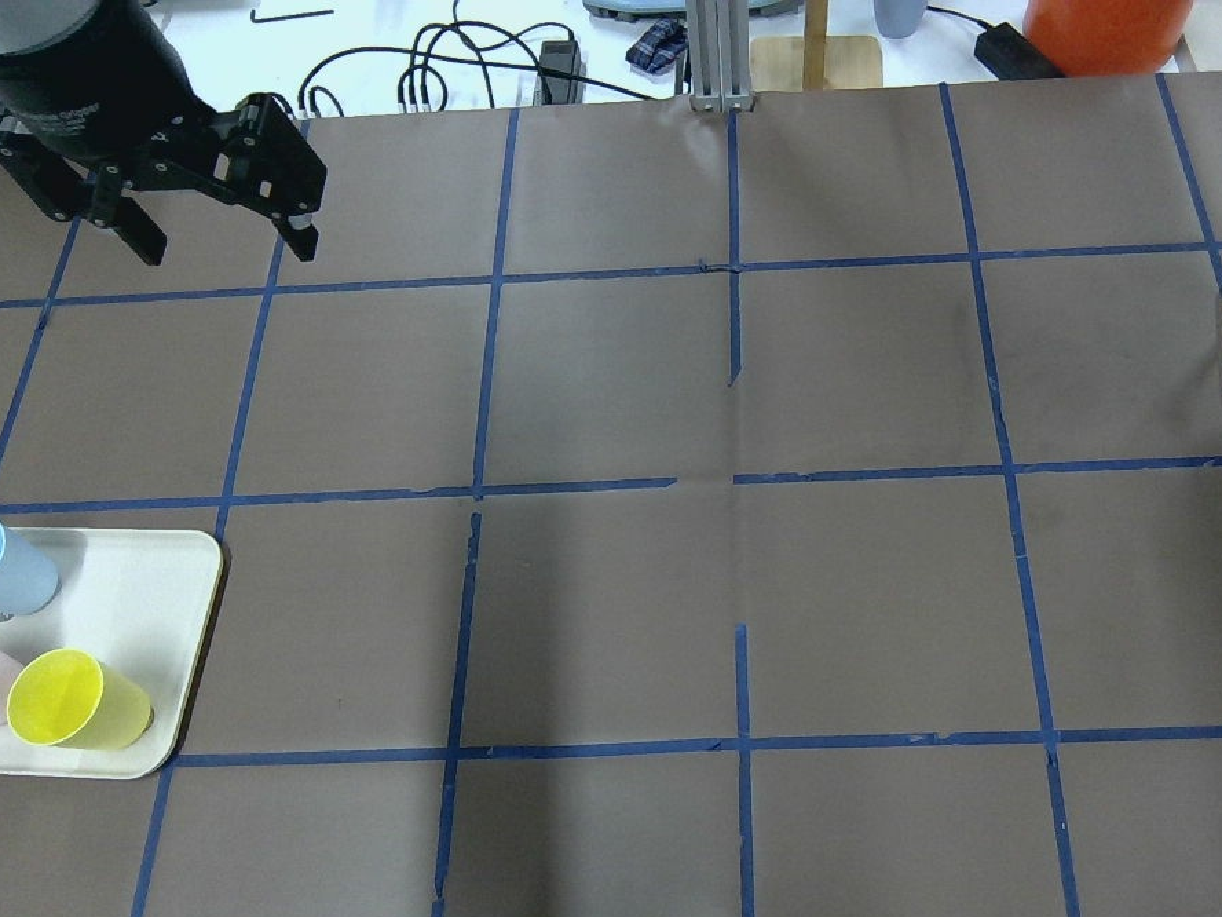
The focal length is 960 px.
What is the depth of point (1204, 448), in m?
0.870
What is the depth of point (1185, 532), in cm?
84.0
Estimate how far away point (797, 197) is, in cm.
101.7
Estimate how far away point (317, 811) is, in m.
0.779
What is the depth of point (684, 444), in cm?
90.5
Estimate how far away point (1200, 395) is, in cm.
89.7
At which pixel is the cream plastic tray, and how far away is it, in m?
(138, 601), 0.864 m
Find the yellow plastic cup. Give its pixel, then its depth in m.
(62, 696), 0.792 m
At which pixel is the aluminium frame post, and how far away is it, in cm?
(719, 30), 97.2 cm
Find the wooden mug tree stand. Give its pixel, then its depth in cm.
(819, 59), 115.0 cm
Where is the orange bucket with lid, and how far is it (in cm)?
(1085, 39), 109.9 cm
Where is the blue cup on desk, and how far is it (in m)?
(895, 18), 1.178 m
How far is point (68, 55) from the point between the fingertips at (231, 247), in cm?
16.2
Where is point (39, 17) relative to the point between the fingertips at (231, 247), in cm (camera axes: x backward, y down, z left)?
17.7, -4.6, -1.2
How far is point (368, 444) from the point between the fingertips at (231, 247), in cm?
37.6
